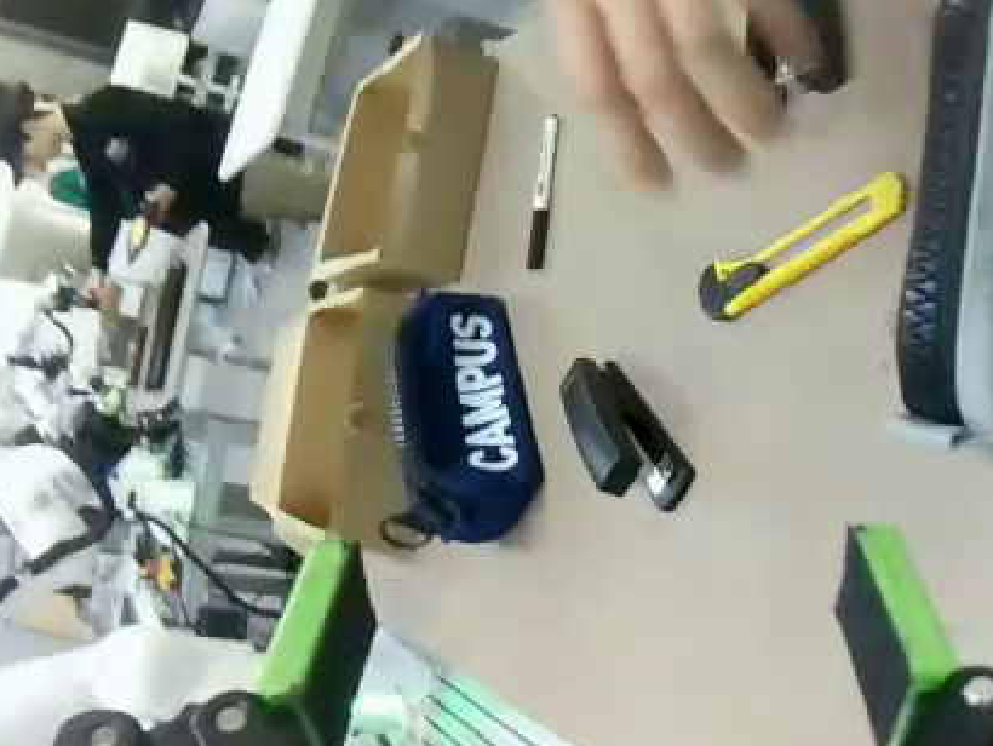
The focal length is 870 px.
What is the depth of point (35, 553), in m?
1.069
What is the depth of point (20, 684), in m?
0.787
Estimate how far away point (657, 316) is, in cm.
56.9
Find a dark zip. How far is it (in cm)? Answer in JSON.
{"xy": [962, 23], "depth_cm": 29.3}
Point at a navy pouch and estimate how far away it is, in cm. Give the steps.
Position in the image: (463, 429)
Opposite edges: (394, 417), (532, 427)
Apparent span = sqrt((532 - 394)**2 + (427 - 417)**2) = 138 px
Real span ~ 10.5 cm
Distance = focal length * real span / apparent span = 870 * 10.5 / 138 = 66.2 cm
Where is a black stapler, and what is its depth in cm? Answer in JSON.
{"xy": [618, 434], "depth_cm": 50.9}
